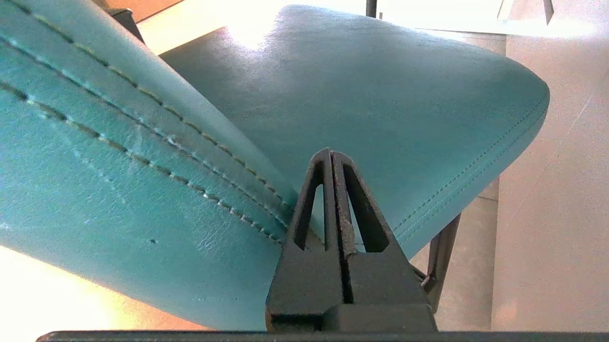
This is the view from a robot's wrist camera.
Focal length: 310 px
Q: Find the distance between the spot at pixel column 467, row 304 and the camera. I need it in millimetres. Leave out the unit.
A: 707
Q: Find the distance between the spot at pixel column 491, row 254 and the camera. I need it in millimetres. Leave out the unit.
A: 783
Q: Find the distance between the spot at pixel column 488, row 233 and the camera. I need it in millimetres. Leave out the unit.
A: 826
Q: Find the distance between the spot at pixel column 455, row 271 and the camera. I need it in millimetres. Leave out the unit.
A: 762
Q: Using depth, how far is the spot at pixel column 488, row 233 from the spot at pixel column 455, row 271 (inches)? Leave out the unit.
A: 6.4
